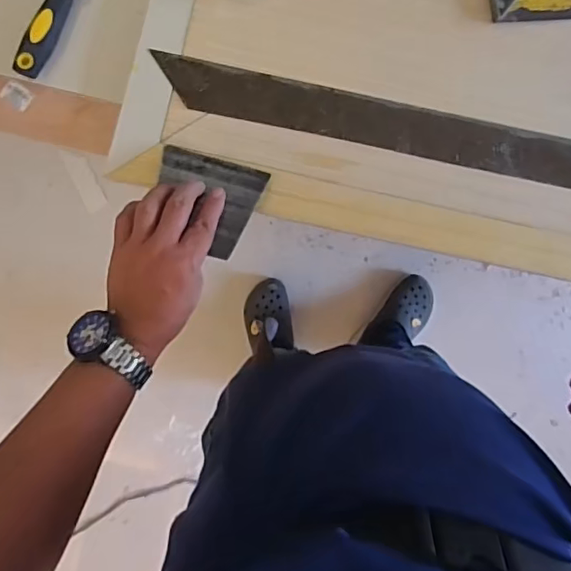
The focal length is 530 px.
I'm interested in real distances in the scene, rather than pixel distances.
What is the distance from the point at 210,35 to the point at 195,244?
226 millimetres

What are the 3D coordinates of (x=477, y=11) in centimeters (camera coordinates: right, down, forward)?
(20.5, -29.3, 51.2)

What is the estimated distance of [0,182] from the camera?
6.070 ft

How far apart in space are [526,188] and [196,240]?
0.33 meters

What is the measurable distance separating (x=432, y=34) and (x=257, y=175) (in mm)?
245

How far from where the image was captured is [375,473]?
33.6cm

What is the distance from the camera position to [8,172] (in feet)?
5.99

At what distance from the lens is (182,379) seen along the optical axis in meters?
1.34

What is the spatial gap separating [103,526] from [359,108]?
1.17 metres

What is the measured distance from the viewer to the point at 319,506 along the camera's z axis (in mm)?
328

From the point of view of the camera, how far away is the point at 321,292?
132.8 cm

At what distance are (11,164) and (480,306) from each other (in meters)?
1.56

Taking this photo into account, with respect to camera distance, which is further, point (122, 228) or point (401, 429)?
point (122, 228)

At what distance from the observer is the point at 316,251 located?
1.31 metres

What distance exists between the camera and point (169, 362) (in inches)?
52.25

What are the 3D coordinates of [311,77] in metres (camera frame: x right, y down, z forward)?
(0.028, -0.230, 0.536)

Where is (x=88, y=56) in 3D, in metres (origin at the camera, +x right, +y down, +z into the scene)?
(-0.202, -0.236, 0.496)

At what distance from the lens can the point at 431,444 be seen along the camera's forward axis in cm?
34.3

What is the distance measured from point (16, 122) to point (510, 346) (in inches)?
48.19
